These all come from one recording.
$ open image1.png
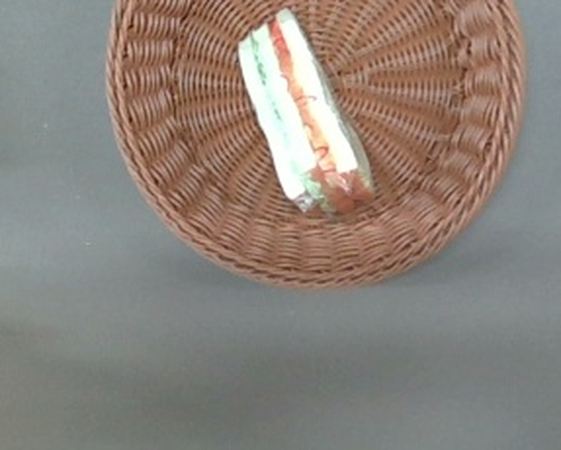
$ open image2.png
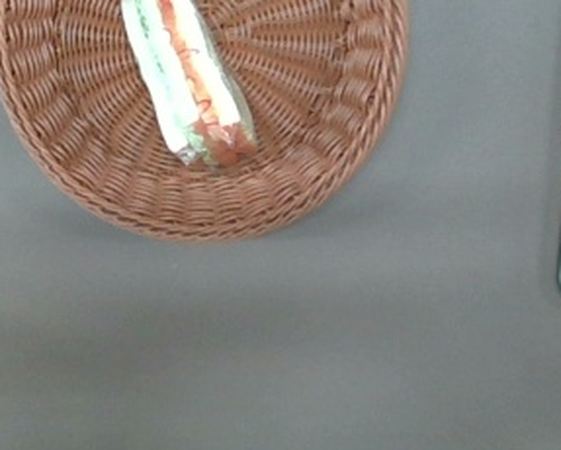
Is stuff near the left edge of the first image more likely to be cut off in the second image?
Yes

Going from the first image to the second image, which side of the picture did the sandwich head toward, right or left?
Left

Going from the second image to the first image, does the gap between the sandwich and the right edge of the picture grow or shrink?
Shrink

